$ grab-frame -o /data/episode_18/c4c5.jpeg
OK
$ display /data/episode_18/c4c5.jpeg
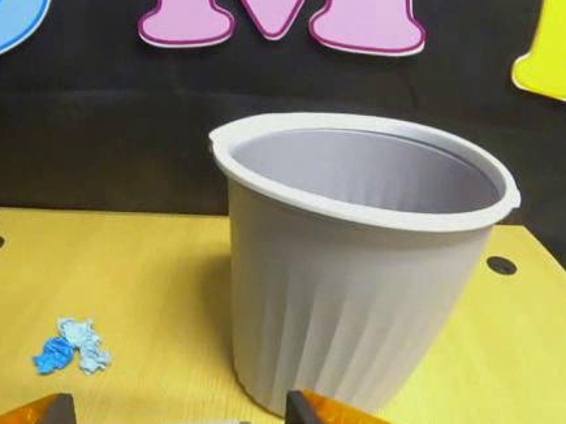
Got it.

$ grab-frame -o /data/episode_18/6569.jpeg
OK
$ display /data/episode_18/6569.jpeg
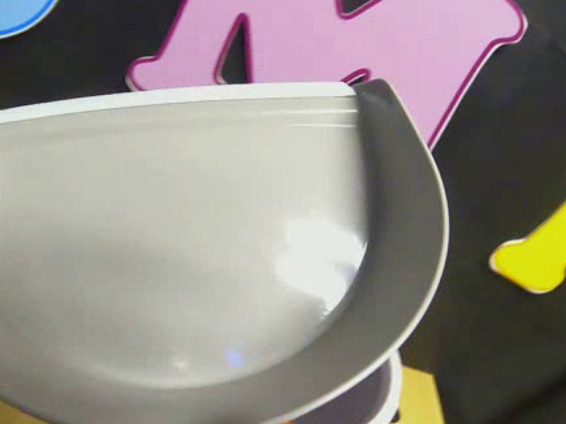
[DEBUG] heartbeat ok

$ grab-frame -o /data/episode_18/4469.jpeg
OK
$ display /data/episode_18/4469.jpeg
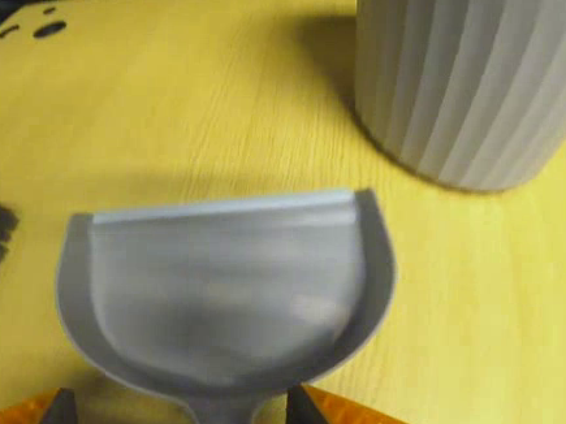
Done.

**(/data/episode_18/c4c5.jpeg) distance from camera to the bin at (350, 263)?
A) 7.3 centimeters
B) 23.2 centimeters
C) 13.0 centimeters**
B) 23.2 centimeters

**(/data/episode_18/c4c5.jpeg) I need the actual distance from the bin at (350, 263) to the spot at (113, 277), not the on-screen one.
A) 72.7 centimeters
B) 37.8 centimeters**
B) 37.8 centimeters

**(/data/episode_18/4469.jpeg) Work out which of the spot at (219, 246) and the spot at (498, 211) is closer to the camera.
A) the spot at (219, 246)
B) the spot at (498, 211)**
A) the spot at (219, 246)

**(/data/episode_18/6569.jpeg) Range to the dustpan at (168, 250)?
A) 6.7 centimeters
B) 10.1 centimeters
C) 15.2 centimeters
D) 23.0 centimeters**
C) 15.2 centimeters

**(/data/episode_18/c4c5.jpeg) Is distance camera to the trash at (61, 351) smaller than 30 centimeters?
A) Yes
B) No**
B) No

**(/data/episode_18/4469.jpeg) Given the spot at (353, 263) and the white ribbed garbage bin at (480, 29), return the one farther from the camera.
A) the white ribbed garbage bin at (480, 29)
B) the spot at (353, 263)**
B) the spot at (353, 263)

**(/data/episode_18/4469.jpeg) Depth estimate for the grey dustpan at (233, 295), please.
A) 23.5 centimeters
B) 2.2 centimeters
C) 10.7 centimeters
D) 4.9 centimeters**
A) 23.5 centimeters

